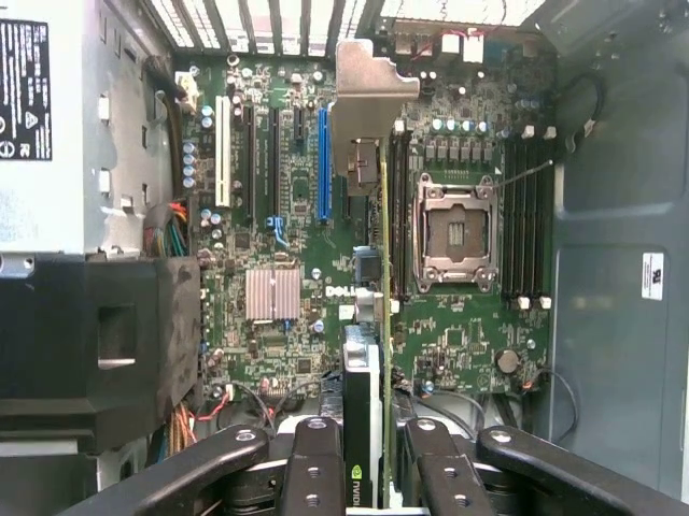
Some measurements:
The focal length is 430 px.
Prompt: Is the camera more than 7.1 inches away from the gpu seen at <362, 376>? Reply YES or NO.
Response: NO

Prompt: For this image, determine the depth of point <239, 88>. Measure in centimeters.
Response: The camera is 34.6 centimeters from point <239, 88>.

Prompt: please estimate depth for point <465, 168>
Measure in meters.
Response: It's 0.369 meters away.

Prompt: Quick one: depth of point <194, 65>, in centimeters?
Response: Roughly 34.1 centimeters.

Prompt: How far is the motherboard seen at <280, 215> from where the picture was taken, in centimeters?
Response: It's roughly 35.4 centimeters from the lens.

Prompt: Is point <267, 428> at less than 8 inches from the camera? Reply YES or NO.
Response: NO

